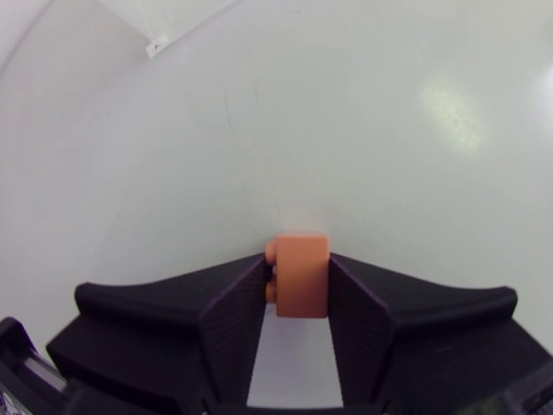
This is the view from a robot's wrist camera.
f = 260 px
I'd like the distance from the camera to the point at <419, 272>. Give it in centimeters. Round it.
11 centimeters
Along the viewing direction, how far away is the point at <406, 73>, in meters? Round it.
0.12 meters
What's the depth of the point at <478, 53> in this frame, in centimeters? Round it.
11 centimeters
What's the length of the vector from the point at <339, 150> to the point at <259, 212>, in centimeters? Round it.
5 centimeters
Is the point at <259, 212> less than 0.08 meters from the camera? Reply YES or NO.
NO
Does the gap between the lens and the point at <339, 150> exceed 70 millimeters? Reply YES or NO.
YES
